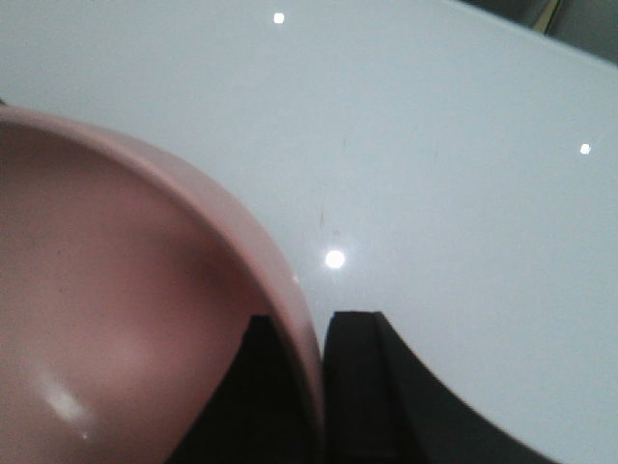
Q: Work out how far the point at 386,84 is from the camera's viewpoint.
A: 52.0 centimeters, roughly.
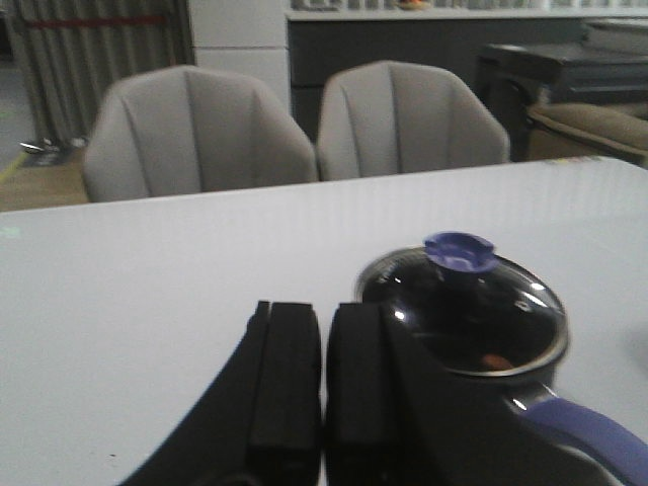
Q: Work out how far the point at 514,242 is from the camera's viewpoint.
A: 72.4 centimeters, roughly.
